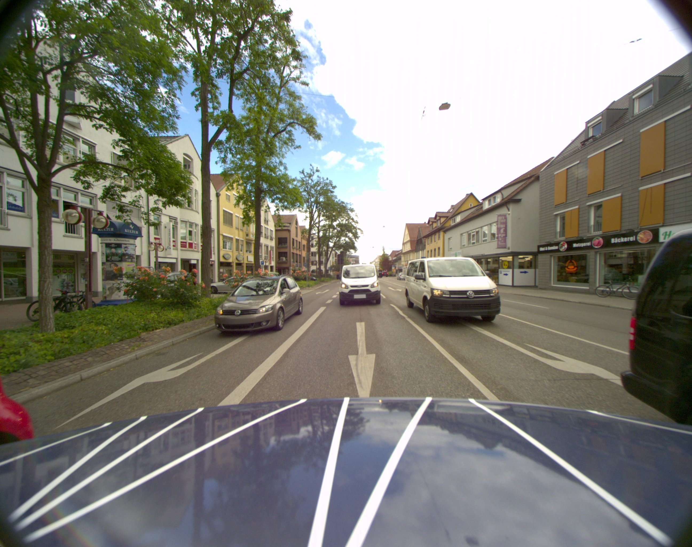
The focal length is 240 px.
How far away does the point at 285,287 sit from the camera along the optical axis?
8.39m

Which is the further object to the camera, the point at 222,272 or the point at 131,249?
the point at 222,272

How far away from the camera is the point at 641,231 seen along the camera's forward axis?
11850 millimetres

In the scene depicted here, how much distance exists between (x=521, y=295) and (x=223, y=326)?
17500 millimetres

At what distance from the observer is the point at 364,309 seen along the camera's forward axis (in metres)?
10.5

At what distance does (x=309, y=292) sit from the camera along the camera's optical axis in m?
21.8

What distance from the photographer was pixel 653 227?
11422 millimetres

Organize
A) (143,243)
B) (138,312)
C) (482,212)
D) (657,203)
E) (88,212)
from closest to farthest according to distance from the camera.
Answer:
(138,312) → (88,212) → (657,203) → (143,243) → (482,212)

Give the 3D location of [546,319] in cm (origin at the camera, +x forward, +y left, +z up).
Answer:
(785, -642, -139)

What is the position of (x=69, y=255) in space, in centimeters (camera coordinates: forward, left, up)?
(1695, 1939, 146)

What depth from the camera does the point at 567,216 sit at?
16.1m

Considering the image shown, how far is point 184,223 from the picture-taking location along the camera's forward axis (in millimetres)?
24168

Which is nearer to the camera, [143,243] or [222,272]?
[143,243]

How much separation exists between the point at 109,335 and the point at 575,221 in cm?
2278

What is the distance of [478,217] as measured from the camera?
28485mm

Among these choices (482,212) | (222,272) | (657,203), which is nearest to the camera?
(657,203)

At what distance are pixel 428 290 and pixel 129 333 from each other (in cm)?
782

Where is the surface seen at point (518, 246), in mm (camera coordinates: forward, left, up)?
(22210, -15662, 2736)

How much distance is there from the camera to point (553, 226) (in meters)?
17.3

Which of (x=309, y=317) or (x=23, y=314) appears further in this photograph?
(x=23, y=314)

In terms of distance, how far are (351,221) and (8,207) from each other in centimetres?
3941

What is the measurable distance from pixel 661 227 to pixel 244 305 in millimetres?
17858

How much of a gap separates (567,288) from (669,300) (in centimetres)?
1893
